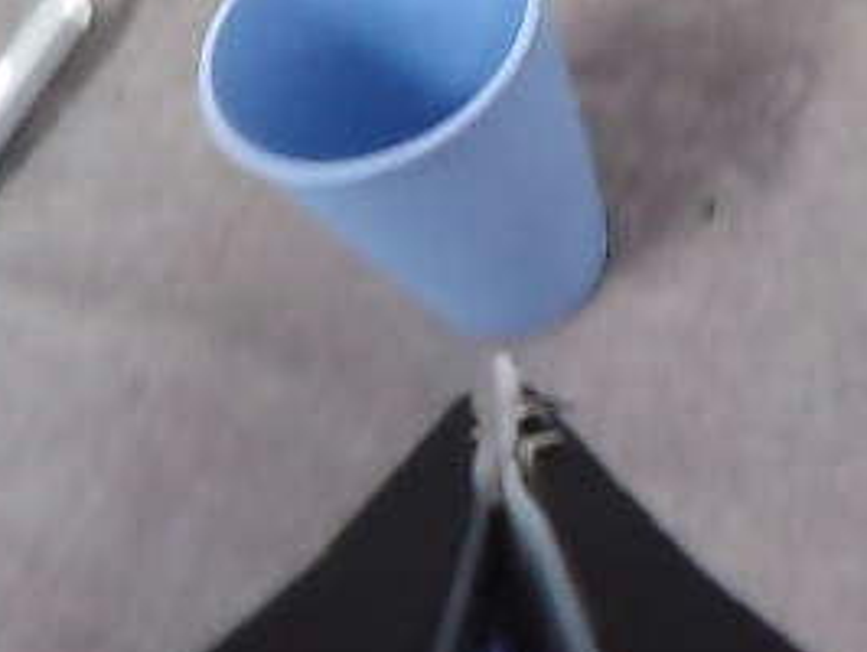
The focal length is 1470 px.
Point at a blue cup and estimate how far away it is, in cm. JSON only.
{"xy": [386, 73], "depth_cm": 38.9}
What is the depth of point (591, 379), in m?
0.387
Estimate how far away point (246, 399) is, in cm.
41.8
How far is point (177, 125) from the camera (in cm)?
48.6
